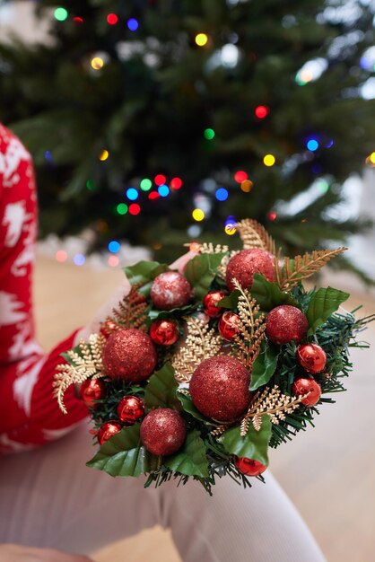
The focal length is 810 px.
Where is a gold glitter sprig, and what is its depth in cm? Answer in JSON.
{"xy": [248, 329], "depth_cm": 73.0}
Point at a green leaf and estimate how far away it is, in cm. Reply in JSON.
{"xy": [124, 454], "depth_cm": 70.1}
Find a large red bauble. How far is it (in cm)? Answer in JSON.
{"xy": [221, 388], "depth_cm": 67.5}
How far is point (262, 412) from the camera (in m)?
0.668
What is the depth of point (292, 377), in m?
0.684
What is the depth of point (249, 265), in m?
0.748
